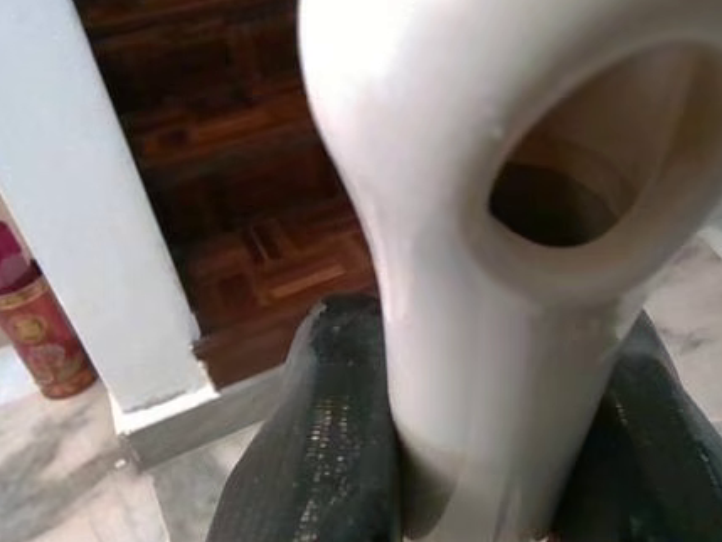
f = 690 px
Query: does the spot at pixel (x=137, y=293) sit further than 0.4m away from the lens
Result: Yep
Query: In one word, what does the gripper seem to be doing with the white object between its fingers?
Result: Holding
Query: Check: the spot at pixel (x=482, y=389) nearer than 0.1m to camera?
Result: Yep
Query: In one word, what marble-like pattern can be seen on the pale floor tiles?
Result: Veined
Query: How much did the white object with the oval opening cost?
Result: Can't tell from the photo
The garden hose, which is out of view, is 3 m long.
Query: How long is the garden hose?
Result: 3 m
